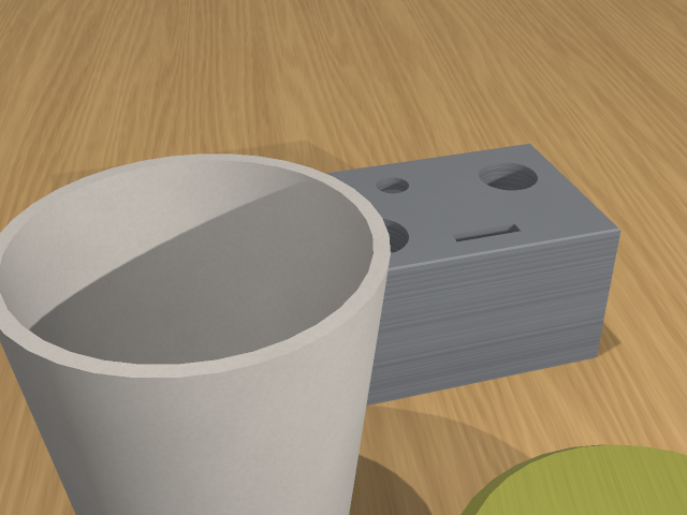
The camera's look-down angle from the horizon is 34 deg.
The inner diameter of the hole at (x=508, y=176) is 18 mm.
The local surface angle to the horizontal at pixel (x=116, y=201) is 84 deg.
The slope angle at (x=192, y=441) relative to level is 84 deg.
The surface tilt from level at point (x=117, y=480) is 84 deg.
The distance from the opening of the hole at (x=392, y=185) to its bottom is 4 mm.
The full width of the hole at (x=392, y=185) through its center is 10 mm.
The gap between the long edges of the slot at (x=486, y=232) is 4 mm.
